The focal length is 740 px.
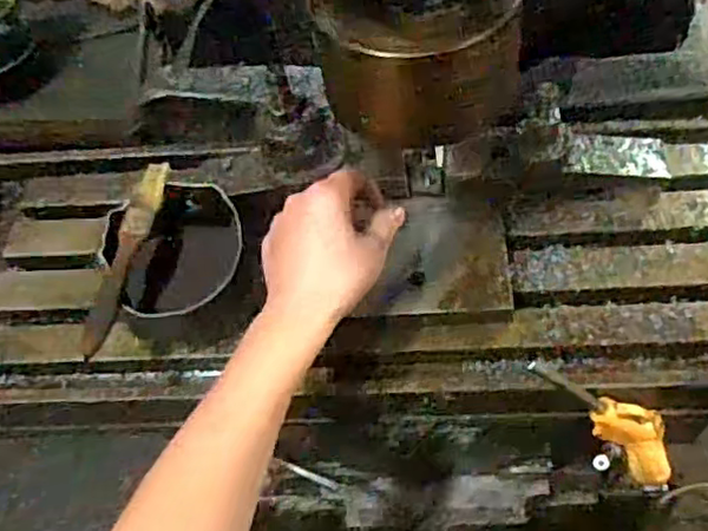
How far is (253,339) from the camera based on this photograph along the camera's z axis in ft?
1.368

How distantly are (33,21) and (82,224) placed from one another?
0.865m

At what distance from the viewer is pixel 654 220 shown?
55.0 centimetres

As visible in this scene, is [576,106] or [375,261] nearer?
[375,261]

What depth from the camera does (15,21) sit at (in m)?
1.331

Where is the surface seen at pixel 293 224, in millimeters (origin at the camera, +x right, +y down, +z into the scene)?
(-37, -25, 457)

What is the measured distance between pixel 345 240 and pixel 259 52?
1.389 ft

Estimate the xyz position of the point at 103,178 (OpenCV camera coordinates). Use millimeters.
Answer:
(-223, -77, 674)

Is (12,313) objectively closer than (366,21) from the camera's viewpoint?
No

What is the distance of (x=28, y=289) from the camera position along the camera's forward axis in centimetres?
60.9

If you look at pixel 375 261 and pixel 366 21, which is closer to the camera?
pixel 366 21

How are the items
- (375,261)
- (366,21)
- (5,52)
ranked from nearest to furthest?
(366,21) → (375,261) → (5,52)

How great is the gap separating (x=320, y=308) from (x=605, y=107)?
323 mm

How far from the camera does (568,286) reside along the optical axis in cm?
52.7

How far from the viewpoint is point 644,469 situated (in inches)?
21.84

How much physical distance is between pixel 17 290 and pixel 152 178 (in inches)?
6.44

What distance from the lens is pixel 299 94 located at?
20.28 inches

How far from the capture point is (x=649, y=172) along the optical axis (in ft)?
1.753

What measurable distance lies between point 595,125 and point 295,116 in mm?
253

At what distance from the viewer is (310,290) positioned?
1.423 ft

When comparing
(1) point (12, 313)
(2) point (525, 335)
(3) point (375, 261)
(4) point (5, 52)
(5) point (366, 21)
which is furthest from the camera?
(4) point (5, 52)

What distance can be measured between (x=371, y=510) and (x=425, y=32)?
1.304 ft

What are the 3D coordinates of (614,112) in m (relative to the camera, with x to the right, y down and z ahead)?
(0.214, -0.126, 0.603)
